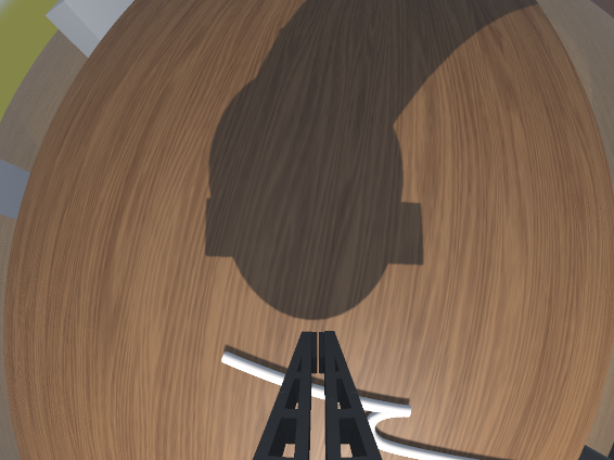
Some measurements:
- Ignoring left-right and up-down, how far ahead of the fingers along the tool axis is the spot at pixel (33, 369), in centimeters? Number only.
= 1.0
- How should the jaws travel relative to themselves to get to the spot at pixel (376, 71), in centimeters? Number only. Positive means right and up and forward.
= (4.2, 13.3, 11.9)
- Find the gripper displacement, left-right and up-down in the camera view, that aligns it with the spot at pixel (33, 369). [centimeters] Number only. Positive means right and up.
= (-28.7, -9.6)
